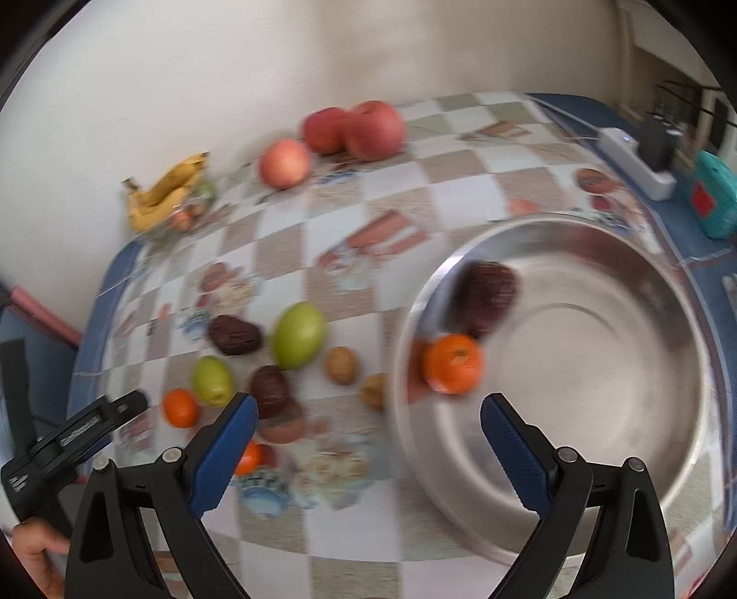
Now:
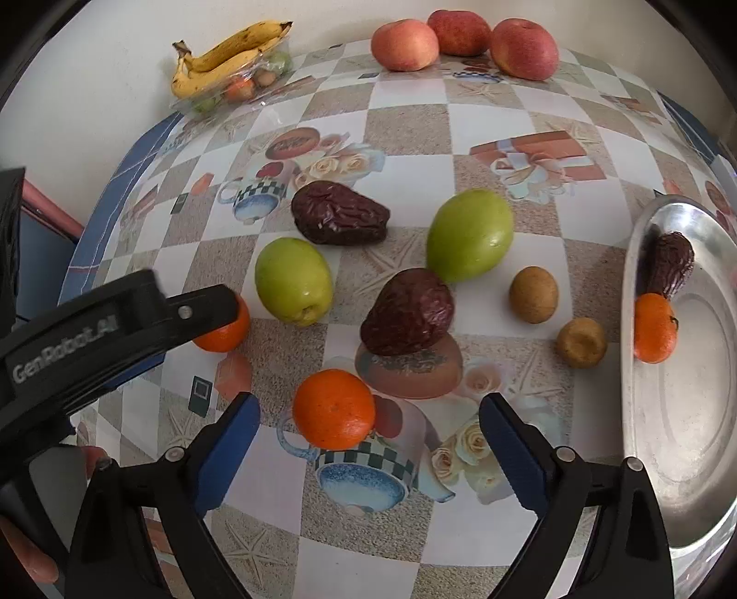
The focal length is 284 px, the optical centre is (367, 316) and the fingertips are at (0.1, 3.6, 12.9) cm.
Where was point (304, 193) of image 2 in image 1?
[210, 326]
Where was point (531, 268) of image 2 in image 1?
[332, 349]
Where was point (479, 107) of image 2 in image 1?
[327, 215]
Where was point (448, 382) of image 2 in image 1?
[299, 431]
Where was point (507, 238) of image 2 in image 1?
[319, 331]
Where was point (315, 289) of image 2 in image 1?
[219, 386]
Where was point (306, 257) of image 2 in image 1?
[212, 367]
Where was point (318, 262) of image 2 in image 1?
[219, 369]
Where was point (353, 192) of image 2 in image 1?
[236, 320]
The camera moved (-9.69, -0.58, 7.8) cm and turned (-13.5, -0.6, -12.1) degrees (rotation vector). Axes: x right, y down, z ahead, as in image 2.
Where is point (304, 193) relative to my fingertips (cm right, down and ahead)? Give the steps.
In image 1: (210, 326)
Lens distortion: too large to triangulate
Estimated depth: about 14.1 cm
Right of the camera: about -3.4 cm
Down from the camera: about -6.7 cm
From the fingertips = (right, down, depth) - fingertips = (-3.4, -6.7, 14.1) - (0.1, 3.6, 12.9) = (-3.5, -10.3, 1.2) cm
Is that point where the fingertips would close? no
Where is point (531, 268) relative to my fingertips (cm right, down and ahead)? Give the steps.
In image 1: (332, 349)
Lens distortion: too large to triangulate
Estimated depth: about 11.3 cm
Right of the camera: about 7.5 cm
Down from the camera: about -2.2 cm
From the fingertips = (right, down, depth) - fingertips = (7.5, -2.2, 11.3) - (0.1, 3.6, 12.9) = (7.4, -5.8, -1.6) cm
Is that point where the fingertips would close? no
